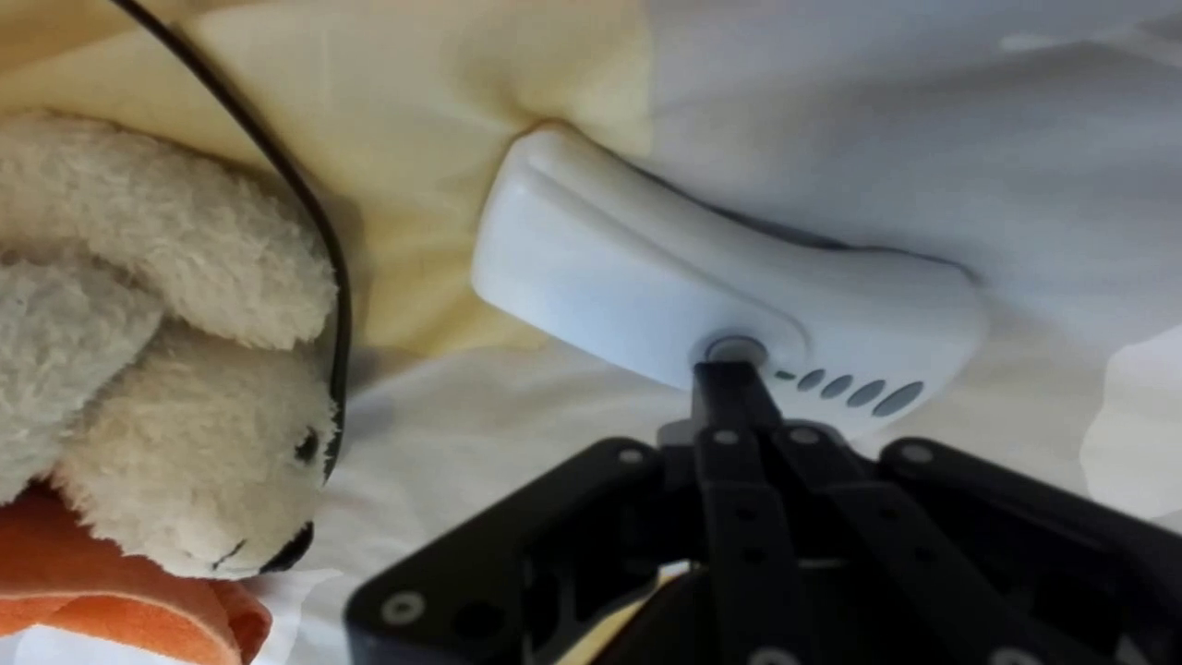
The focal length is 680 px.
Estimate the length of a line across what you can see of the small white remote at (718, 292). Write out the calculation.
Real size ≈ 12.5 cm
Endpoints: (484, 210), (954, 375)
Size in the image = √((954 - 484)² + (375 - 210)²) = 498 px
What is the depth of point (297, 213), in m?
0.154
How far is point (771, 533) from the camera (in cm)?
9.3
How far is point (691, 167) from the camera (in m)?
0.148
